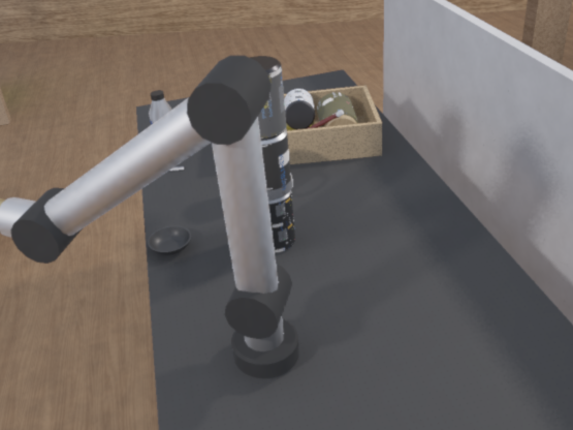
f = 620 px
<question>What distance is the can @ (298,110) from the camera at? Report lengths in metres.</question>
<answer>~1.33 meters</answer>
<question>From where the camera stands, is the spot at pixel (335,114) or the spot at pixel (70,169) closer?</question>
<answer>the spot at pixel (335,114)</answer>
<question>What depth does the camera see the spot at pixel (191,118) at? Report lengths in metres.</question>
<answer>~0.65 meters</answer>
<question>Depth of the spot at pixel (108,221) minus depth of the spot at pixel (552,225)? Report lengths in metres.</question>
<answer>~1.24 meters</answer>
